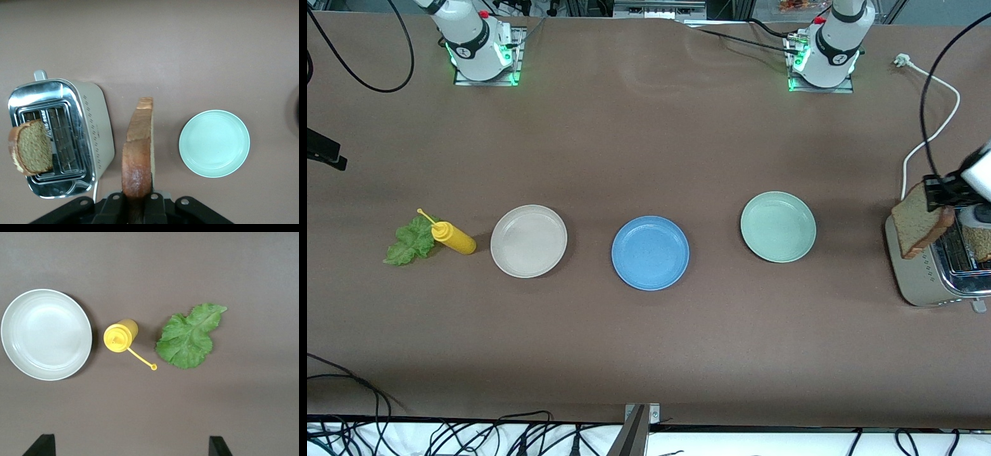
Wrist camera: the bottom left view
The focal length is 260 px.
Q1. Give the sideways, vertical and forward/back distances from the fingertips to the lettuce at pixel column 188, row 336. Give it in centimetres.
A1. right 9.5 centimetres / up 3.5 centimetres / forward 40.9 centimetres

